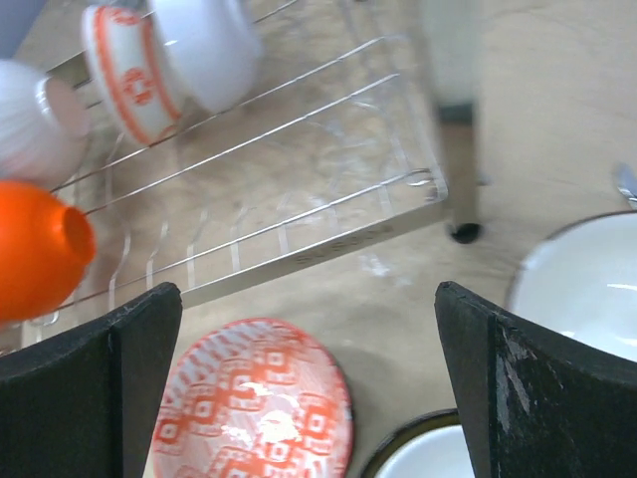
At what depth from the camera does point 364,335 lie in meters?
0.311

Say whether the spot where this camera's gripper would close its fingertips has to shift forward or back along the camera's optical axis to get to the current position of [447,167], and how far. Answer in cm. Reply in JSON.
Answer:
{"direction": "forward", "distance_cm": 7.4}

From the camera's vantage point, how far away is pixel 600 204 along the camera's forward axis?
0.940 feet

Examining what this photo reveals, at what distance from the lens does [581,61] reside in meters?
0.325

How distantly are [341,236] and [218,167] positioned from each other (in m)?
0.148

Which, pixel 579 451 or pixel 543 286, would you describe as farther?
pixel 543 286

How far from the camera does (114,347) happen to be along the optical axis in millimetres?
97

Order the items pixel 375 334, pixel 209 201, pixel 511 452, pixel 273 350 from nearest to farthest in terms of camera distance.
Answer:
pixel 511 452 → pixel 273 350 → pixel 375 334 → pixel 209 201

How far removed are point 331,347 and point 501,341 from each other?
0.740 feet

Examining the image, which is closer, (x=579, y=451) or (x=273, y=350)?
(x=579, y=451)

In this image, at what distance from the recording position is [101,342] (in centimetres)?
9.1

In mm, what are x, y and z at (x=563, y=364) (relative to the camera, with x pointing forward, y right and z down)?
(78, 44, 23)

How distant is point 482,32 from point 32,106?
0.371 m

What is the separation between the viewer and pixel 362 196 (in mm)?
348

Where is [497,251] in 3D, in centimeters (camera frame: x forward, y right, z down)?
(29.9, 12.3, 0.9)

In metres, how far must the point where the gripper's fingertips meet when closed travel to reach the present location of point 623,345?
0.161

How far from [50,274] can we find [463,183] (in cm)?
29.3

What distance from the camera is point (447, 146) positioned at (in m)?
0.205

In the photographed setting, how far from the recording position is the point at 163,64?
33.4cm

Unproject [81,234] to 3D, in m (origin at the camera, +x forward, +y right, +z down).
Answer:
(0.342, -0.190, -0.004)

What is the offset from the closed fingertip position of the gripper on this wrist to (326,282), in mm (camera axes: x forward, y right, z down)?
(185, 10, 16)

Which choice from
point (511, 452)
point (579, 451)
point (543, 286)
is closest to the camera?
point (579, 451)

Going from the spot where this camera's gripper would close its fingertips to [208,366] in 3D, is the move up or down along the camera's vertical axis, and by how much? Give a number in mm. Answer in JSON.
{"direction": "down", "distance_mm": 61}

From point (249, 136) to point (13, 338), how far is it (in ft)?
0.837

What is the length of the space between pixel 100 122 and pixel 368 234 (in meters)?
0.354

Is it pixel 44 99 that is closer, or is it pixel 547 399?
pixel 547 399

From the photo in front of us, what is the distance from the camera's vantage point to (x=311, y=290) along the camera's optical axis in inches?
13.25
